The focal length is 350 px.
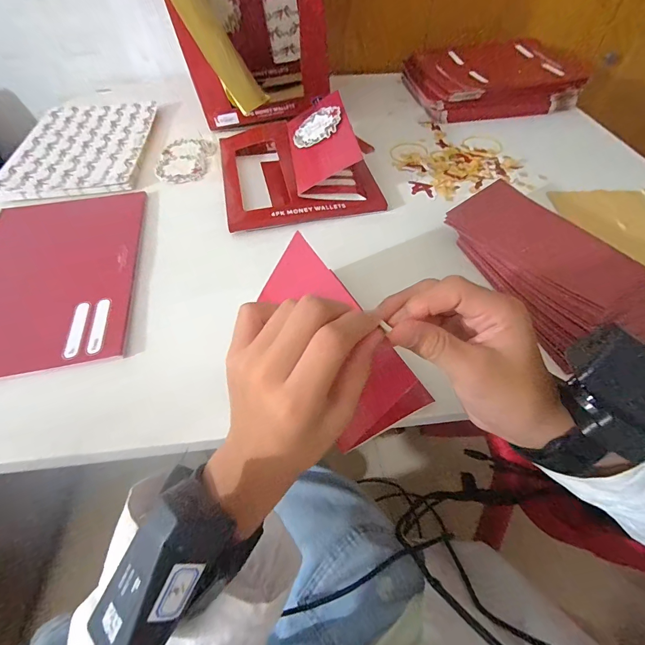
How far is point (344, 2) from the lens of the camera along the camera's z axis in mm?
681

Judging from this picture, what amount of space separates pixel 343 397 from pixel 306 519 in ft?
0.877

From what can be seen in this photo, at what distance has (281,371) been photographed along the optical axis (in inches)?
6.41

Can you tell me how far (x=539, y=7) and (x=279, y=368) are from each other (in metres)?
0.993

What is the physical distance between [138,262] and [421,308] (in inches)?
13.13

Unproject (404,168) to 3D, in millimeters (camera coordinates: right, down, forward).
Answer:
(117, -221, 506)

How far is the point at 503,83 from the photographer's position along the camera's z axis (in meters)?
0.625

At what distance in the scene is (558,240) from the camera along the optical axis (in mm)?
352

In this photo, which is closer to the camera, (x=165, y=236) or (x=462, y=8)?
(x=165, y=236)

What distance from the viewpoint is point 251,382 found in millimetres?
169

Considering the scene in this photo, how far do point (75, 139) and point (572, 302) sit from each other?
70.3cm

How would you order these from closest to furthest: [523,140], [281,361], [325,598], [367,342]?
1. [281,361]
2. [367,342]
3. [325,598]
4. [523,140]

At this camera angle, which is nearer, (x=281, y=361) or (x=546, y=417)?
(x=281, y=361)

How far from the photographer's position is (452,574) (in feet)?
1.235

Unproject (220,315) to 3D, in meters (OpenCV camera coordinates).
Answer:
(-0.105, -0.007, 0.364)

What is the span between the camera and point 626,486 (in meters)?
0.185

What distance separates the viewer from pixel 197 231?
1.351 feet

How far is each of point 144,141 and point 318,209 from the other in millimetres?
332

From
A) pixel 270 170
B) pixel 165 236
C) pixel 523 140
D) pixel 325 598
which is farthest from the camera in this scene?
pixel 523 140

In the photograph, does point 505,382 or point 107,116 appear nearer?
point 505,382

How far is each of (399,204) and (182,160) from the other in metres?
0.324

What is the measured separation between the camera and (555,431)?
19.2 centimetres

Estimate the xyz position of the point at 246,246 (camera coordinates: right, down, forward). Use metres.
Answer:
(-0.087, -0.087, 0.405)
